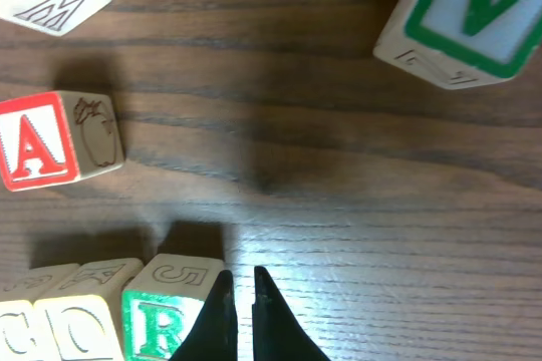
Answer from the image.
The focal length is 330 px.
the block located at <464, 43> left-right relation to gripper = right
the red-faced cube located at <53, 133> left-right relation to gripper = left
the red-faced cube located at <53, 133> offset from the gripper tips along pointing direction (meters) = 0.027
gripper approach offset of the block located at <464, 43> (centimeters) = 1.3
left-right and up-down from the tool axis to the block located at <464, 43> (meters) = right: 0.056, up: 0.068
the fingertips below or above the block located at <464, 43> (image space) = below
